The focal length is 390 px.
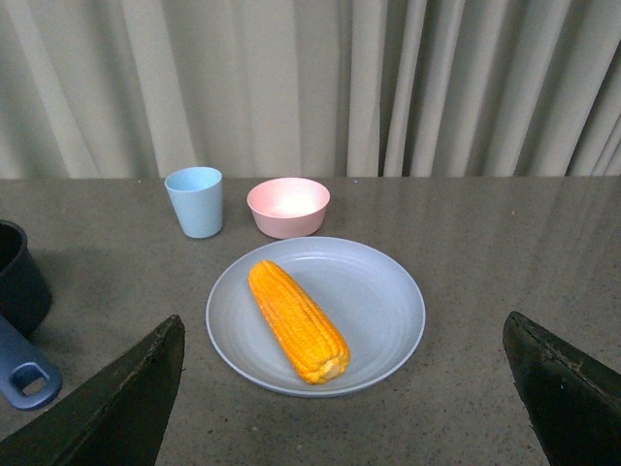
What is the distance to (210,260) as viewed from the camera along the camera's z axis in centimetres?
51.2

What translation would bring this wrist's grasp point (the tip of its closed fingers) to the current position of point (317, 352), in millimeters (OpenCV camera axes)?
(-2, 76, 230)

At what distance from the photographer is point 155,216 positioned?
0.61 meters

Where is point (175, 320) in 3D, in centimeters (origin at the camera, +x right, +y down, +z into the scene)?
(-3.3, 2.1, 9.5)

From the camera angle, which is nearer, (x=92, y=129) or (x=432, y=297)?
(x=432, y=297)

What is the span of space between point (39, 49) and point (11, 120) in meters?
0.17

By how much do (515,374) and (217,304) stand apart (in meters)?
0.35

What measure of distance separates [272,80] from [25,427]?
24.27 inches

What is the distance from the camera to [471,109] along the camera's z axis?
0.65 meters

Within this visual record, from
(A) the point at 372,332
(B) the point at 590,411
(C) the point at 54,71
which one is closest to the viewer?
(B) the point at 590,411

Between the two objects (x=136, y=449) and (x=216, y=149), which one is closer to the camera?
(x=136, y=449)

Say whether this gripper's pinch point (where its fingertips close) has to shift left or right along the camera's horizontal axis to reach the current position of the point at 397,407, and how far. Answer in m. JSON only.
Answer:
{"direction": "right", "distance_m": 0.067}

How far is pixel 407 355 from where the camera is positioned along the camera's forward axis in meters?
0.34

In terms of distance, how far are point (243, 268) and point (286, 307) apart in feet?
0.35

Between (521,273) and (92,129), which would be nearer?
(521,273)

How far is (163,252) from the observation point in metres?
0.53

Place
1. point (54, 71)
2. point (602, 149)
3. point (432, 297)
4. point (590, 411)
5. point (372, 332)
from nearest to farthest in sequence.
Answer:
1. point (590, 411)
2. point (372, 332)
3. point (432, 297)
4. point (54, 71)
5. point (602, 149)

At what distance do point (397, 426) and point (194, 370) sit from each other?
7.50 inches

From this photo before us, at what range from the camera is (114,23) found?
23.81 inches

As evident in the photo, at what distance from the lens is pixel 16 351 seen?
0.27 metres

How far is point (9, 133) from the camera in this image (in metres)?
0.70

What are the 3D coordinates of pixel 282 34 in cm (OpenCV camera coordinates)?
(-4.2, -30.1, 56.9)

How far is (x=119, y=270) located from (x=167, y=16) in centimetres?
38.5

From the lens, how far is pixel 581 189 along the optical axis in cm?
68.8

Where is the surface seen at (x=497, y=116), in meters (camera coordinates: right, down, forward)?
(0.334, -0.218, 0.688)

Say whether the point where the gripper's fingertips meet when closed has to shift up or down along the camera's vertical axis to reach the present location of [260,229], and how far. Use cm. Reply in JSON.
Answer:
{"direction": "up", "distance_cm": 3.4}

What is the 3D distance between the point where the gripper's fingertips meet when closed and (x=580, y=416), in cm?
5.3
